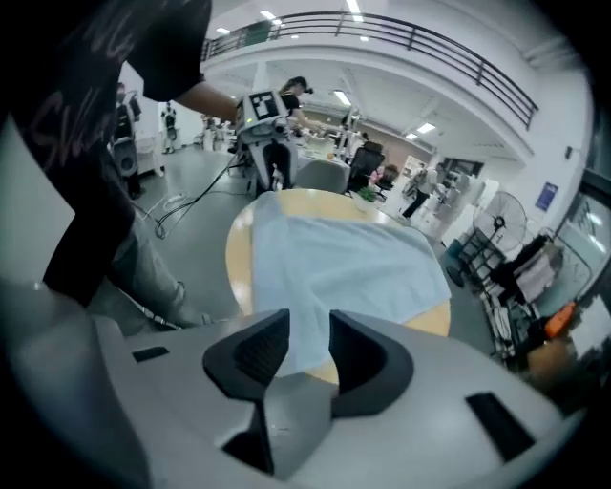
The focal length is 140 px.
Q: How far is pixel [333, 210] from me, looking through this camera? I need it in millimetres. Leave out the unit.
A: 466
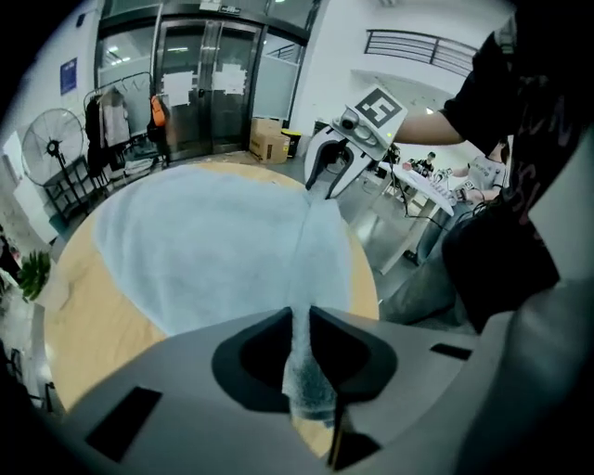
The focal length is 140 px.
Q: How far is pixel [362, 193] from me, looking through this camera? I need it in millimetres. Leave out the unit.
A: 2239
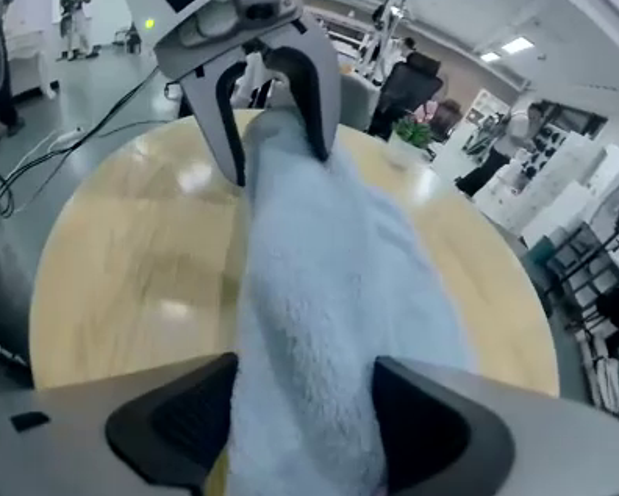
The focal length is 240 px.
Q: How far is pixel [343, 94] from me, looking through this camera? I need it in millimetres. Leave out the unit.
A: 830
